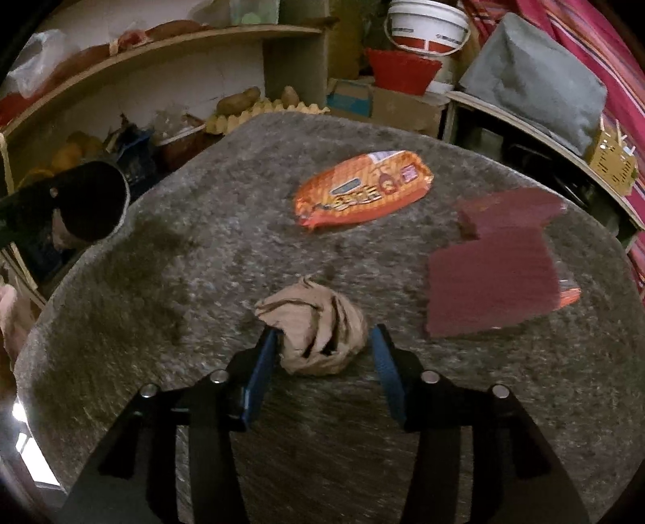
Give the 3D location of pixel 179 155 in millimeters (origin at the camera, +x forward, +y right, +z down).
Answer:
(437, -314, -238)

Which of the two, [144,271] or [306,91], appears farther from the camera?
[306,91]

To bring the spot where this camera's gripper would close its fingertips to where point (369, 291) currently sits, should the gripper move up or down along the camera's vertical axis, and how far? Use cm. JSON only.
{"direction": "up", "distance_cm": 2.0}

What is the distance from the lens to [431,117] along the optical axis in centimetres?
48.5

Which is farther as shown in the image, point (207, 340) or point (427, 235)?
point (427, 235)

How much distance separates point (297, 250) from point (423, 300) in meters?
0.093

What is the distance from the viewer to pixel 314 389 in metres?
0.115

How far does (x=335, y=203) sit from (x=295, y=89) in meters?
0.678

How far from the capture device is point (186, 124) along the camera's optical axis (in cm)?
43.6

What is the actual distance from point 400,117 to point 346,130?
0.344m

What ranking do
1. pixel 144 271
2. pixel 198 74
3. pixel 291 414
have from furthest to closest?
pixel 198 74, pixel 144 271, pixel 291 414

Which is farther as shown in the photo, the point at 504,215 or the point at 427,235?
the point at 427,235

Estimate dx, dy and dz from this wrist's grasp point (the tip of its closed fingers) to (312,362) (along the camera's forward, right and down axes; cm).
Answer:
(-2.8, -0.6, 0.5)

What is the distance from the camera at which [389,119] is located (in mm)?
565

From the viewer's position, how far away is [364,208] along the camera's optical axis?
204 mm

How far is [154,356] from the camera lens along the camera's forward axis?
11.8 centimetres

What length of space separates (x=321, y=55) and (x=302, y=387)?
76.6 centimetres

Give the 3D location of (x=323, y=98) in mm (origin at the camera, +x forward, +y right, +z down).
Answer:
(623, 0, -496)

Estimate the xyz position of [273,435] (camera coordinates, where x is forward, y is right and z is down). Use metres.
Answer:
(0.098, -0.024, 0.083)

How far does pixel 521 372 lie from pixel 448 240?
4.68 inches

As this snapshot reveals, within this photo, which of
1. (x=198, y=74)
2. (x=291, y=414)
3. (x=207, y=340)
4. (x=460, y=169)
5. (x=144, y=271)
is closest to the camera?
(x=291, y=414)

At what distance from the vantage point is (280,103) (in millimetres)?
668

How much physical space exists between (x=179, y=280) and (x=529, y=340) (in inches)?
9.93

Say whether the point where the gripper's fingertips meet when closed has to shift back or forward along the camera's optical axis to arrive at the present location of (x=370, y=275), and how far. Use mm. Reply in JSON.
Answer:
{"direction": "forward", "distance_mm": 33}

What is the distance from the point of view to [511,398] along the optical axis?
0.056m

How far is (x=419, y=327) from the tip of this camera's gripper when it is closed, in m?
0.057

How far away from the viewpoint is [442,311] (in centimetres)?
13.3
